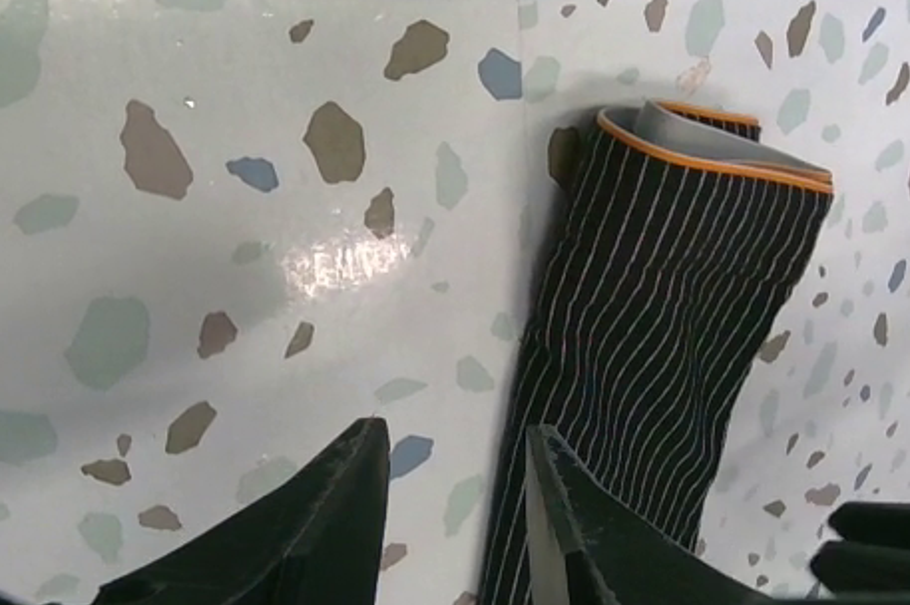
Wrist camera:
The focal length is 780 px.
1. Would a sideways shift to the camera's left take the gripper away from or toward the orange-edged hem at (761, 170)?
away from
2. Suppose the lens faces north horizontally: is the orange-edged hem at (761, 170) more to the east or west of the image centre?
east
